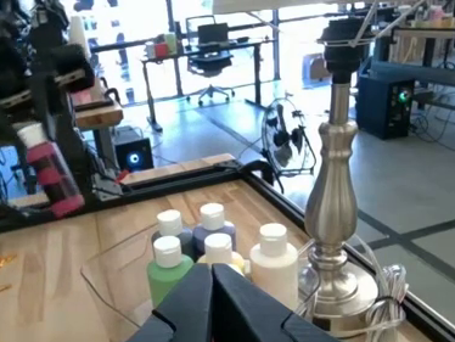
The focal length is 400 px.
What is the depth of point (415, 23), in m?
2.909
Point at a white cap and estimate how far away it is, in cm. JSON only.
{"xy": [167, 248], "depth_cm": 39.2}
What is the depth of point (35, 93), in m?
0.437
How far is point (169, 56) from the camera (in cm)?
356.2
